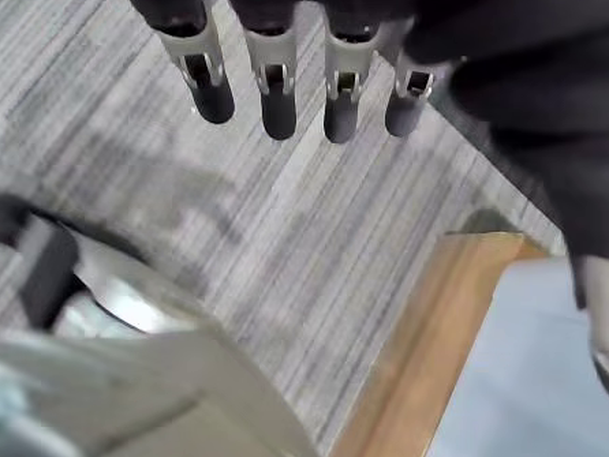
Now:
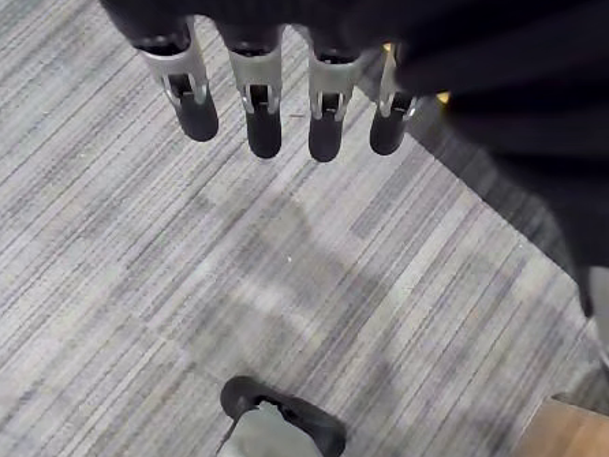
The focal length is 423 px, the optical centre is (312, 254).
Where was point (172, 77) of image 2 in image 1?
on the gripper
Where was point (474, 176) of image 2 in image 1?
hidden
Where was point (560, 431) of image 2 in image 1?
[451, 254]
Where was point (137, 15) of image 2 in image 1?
on the gripper
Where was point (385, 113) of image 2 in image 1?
on the gripper
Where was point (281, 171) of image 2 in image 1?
hidden
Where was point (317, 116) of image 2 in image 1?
on the gripper
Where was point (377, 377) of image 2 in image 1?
[301, 224]
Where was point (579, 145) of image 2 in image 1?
on the gripper
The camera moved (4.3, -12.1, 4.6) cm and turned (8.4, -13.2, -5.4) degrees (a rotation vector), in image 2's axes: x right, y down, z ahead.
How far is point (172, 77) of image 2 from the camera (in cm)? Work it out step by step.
Match in image 1: it moves with the camera, so can't triangulate
Estimated depth ~ 13.4 cm
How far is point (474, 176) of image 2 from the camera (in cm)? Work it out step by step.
Match in image 1: hidden, so can't triangulate
Estimated depth ~ 66.7 cm
